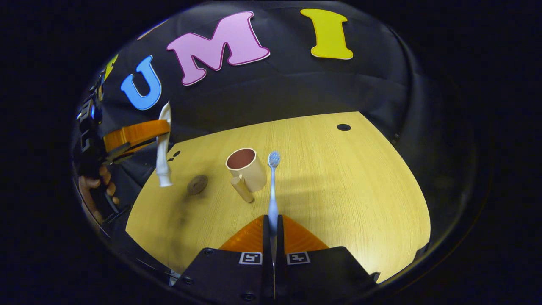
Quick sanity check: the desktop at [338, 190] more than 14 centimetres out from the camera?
Yes.

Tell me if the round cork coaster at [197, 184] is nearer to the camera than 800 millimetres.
Yes.

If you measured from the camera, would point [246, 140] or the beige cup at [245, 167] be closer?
The beige cup at [245, 167].

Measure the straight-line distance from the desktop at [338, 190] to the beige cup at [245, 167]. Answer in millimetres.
Roughly 219 millimetres.

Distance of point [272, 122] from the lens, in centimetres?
Roughly 63.0 centimetres.

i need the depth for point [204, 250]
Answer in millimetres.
Roughly 61 millimetres.

